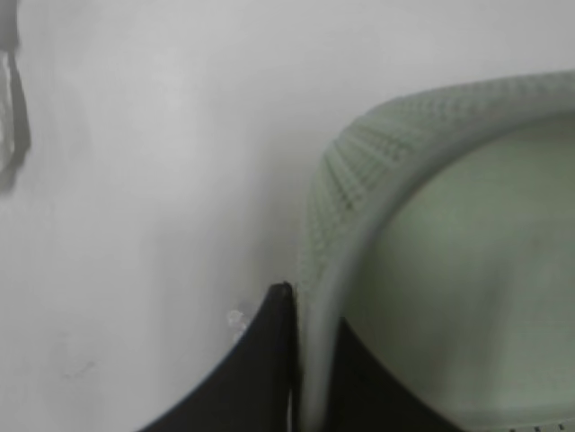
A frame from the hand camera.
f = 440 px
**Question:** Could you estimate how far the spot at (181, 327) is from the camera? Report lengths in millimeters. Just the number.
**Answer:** 214

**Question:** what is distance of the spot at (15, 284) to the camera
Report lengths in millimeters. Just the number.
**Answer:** 204

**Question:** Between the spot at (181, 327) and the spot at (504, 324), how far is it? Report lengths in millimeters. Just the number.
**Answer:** 141

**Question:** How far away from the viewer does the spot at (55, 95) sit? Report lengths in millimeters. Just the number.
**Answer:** 189

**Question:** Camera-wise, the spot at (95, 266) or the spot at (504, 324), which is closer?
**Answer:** spot at (504, 324)

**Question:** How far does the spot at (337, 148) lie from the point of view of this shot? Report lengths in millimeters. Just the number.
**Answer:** 192

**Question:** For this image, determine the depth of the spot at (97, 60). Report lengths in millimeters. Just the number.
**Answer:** 188

